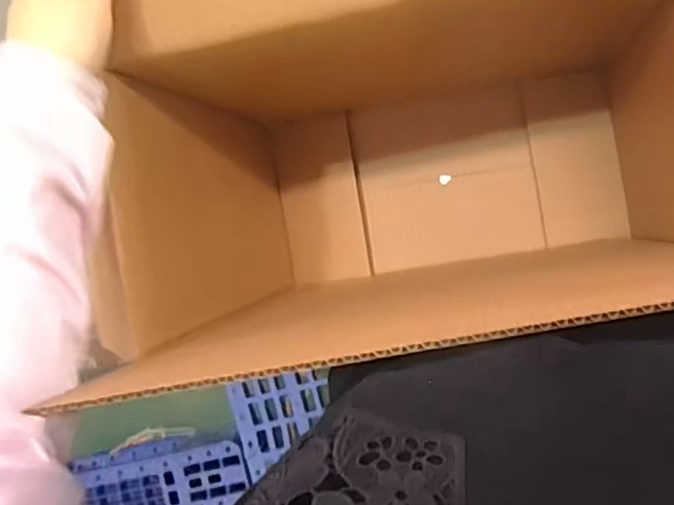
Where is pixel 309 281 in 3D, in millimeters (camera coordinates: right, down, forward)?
(-24, 33, 746)

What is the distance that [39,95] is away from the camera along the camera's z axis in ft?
1.120

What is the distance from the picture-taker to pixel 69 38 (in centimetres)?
36.1

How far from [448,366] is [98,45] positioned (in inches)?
11.11

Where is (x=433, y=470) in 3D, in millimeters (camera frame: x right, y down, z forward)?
(35, 73, 203)

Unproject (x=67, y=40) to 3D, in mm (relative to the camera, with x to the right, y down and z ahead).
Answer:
(-147, -123, 361)

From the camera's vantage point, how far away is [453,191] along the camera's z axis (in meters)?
0.693

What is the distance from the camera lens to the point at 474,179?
2.238ft

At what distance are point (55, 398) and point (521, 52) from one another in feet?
1.747

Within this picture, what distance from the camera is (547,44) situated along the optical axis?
23.85 inches

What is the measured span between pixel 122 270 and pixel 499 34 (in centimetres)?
45.1

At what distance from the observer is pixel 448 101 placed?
0.670 metres

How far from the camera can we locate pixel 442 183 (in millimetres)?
695

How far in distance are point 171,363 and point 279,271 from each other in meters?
0.256

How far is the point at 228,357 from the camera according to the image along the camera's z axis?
45.2 cm

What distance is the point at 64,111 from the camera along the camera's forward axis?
34.7 cm
